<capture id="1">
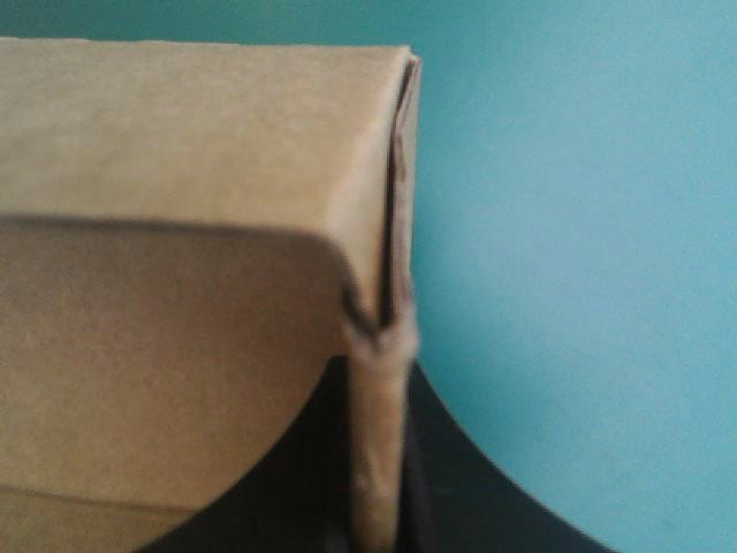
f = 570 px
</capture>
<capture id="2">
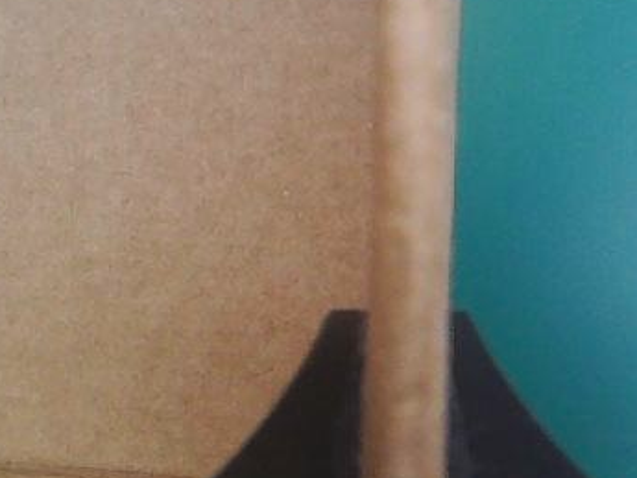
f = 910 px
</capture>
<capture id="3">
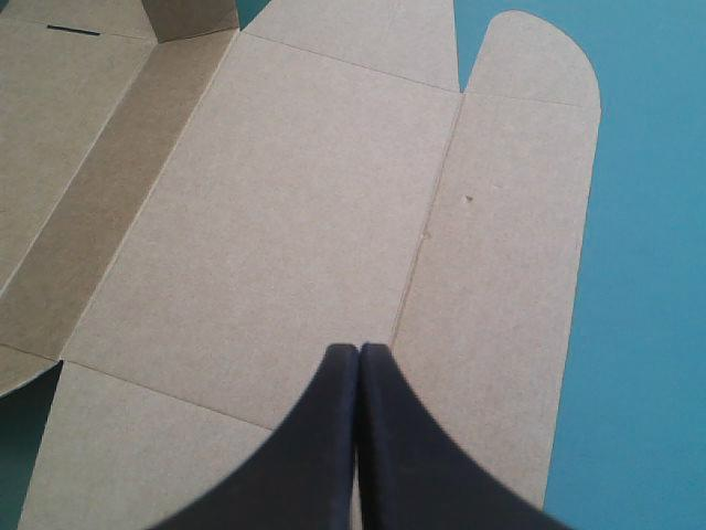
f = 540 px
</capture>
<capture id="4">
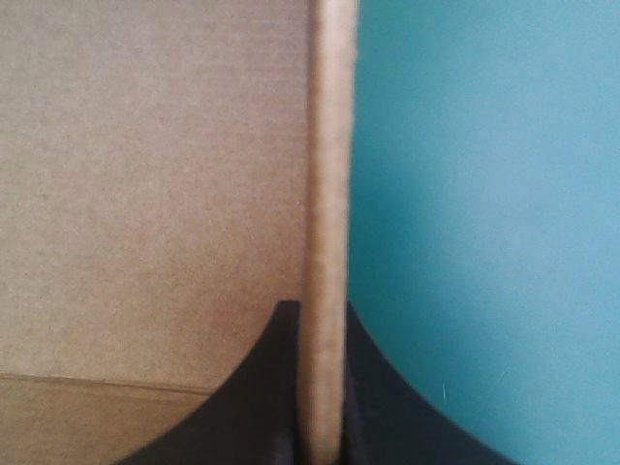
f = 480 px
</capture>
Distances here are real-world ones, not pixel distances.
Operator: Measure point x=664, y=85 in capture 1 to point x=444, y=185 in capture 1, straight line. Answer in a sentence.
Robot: That's roughly 3.5 inches.
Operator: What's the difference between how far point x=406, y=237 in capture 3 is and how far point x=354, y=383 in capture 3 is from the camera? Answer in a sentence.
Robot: It's 8.6 inches farther away.
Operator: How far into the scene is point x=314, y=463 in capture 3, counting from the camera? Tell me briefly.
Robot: Looks like 2.9 inches.
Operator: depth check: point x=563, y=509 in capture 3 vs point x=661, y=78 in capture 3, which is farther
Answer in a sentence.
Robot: The more distant is point x=661, y=78 in capture 3.
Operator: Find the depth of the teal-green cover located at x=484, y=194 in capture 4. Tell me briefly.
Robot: 11.7 inches from the camera.
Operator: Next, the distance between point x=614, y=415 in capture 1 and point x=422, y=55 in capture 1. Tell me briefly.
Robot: Looks like 6.1 inches.
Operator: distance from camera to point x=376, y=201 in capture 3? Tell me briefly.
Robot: 12.9 inches or so.
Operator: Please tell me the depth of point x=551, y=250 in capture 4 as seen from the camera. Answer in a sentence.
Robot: It's roughly 11.1 inches from the lens.
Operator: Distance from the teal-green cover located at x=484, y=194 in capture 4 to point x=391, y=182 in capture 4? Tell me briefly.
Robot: About 2.3 inches.
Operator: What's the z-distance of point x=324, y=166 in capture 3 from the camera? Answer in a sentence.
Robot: The camera is 13.4 inches from point x=324, y=166 in capture 3.
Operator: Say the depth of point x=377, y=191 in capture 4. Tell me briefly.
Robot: 12.5 inches, roughly.
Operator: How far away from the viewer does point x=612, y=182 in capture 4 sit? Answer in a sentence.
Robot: I'd estimate 10.9 inches.
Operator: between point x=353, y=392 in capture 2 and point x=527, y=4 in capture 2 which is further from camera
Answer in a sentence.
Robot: Point x=527, y=4 in capture 2 is farther.
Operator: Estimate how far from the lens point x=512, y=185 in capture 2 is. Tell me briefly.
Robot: Close to 17.2 inches.
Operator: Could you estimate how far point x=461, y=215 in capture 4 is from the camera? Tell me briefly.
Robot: Somewhere near 11.8 inches.
